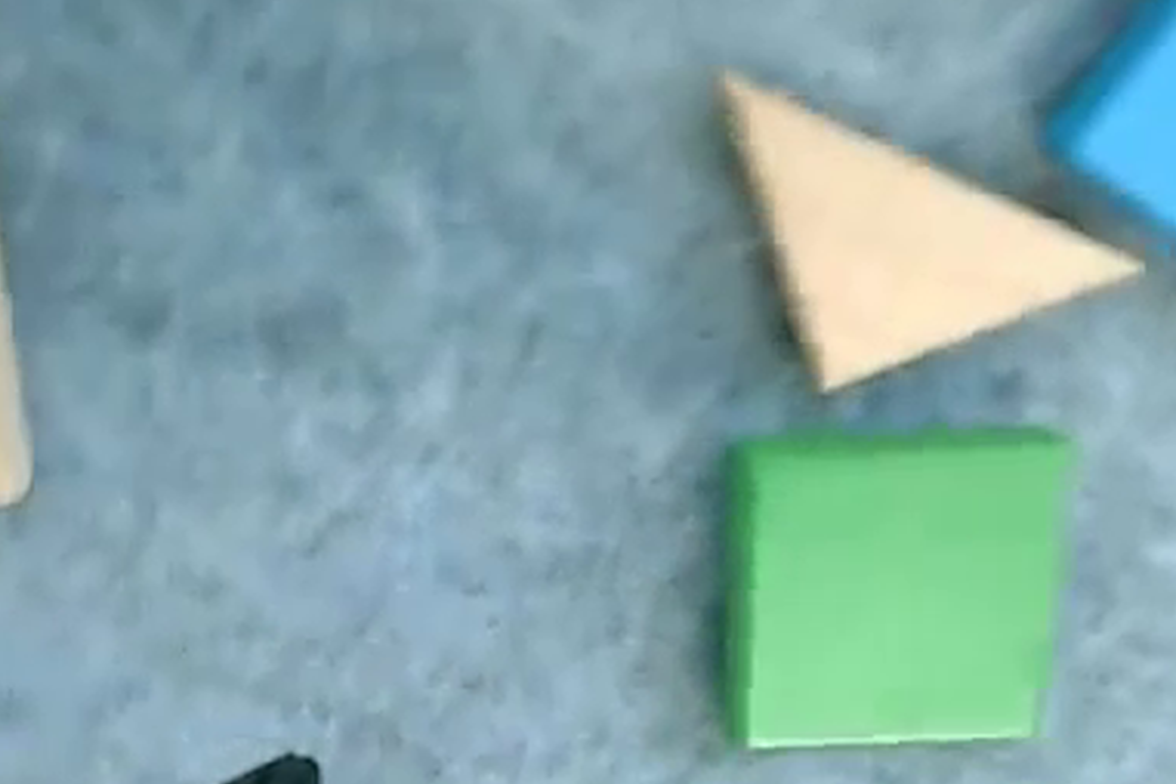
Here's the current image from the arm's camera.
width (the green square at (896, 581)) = 4 cm
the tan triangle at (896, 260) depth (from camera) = 14 cm
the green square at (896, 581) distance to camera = 15 cm
